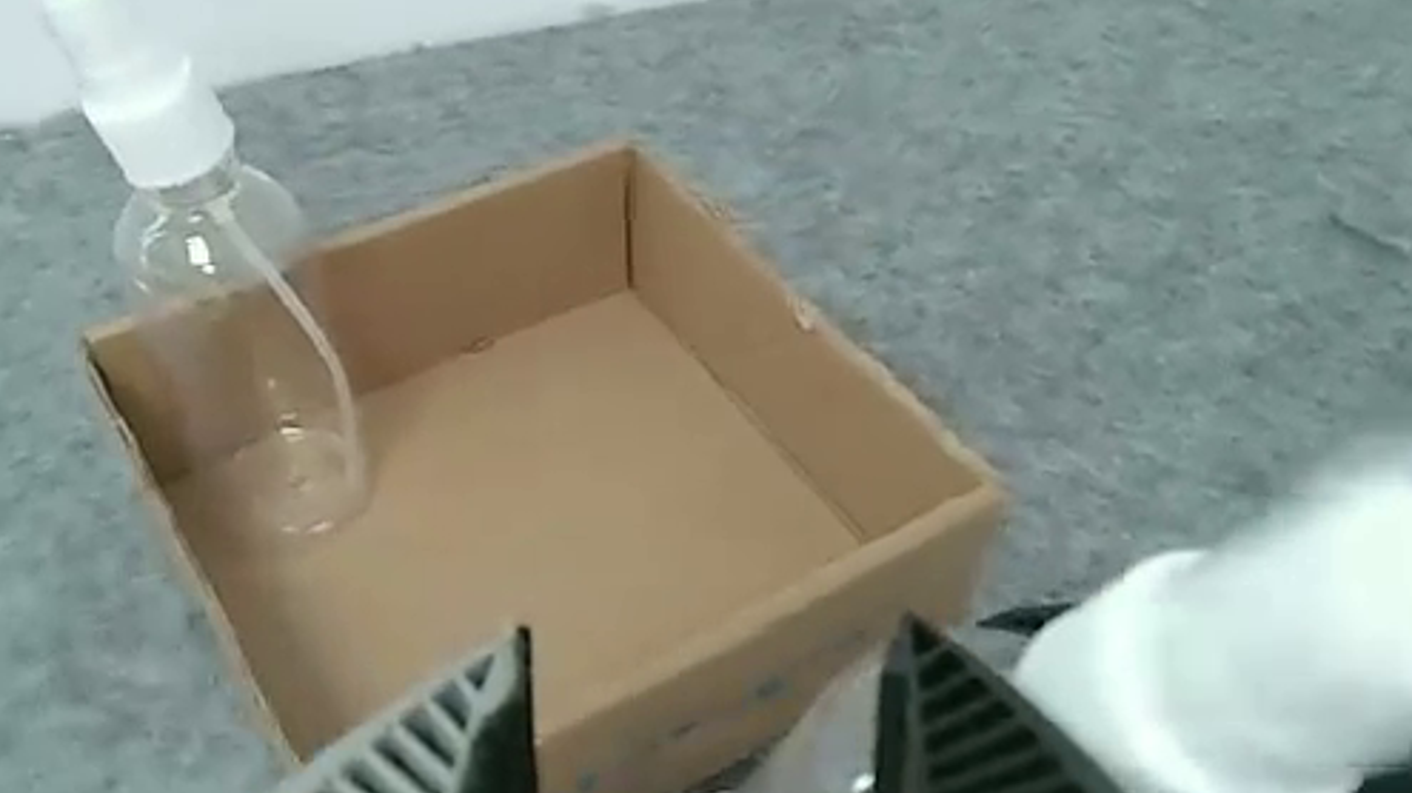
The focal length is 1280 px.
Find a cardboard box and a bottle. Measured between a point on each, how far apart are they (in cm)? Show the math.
Cardboard box: at (637, 454), depth ≈ 41.3 cm
Bottle: at (206, 232), depth ≈ 31.6 cm
Difference across the image ≈ 11.6 cm
Depth difference = 41.3 - 31.6 = 9.7 cm
Distance = √(difference across the image² + depth difference²) = √(11.6² + 9.7²) = 15.1 cm
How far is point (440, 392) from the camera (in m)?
0.429
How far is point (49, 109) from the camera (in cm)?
54.7
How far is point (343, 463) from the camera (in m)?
0.385
